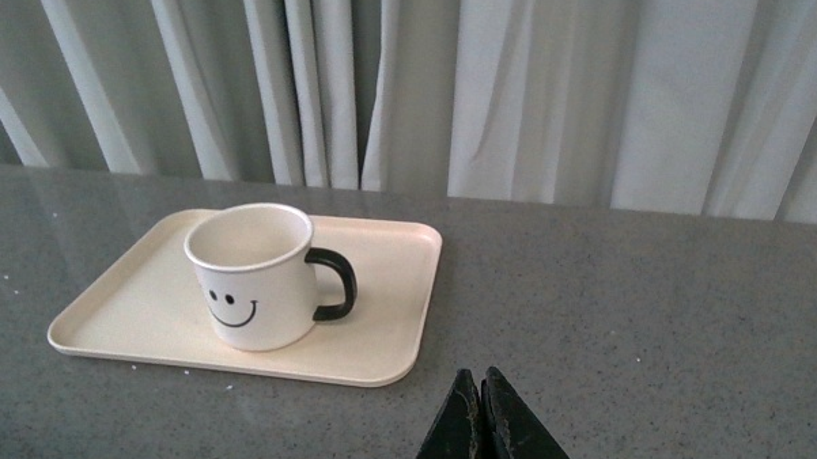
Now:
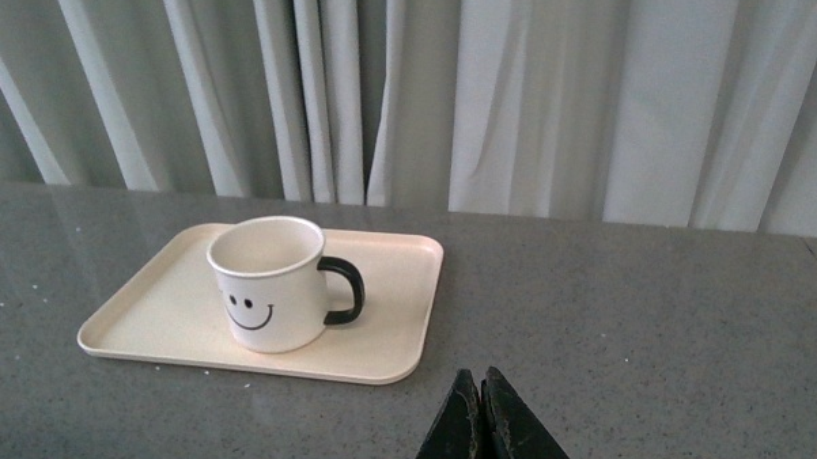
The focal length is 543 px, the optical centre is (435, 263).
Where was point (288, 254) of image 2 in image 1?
[274, 246]
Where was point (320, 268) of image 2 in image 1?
[308, 260]
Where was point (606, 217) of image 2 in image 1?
[615, 204]
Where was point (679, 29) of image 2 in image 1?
[698, 0]
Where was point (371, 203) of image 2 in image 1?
[366, 187]
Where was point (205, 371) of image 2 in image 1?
[185, 371]
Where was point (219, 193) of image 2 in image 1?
[206, 176]
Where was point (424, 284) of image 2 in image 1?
[421, 276]
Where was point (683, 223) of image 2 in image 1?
[696, 210]
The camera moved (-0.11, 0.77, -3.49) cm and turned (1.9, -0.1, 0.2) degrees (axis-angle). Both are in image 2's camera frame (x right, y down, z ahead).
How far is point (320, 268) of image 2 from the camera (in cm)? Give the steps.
In image 1: (308, 260)
Lens distortion: small
With the camera's turn undone = (308, 260) rotated by (-1.9, 0.1, -0.2) degrees = (309, 278)
Parallax in x = 309 − 320 = -11 px
Pixels from centre = 309 − 435 = -126 px
Depth = (focal length × move right − pixels from centre × move ahead) ÷ parallax = (543 × (-0.11) − (-126) × (-3.49)) ÷ (-11) = (-59.73 − 439.74) ÷ (-11) = -499.47 ÷ (-11) = 45.4 cm
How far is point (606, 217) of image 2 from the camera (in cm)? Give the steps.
In image 1: (615, 204)
Lens distortion: small
With the camera's turn undone = (615, 204) rotated by (-1.9, 0.1, -0.2) degrees = (615, 222)
Parallax in x = 615 − 606 = 9 px, too small to triangulate
Estimated depth ≈ 67.0 cm
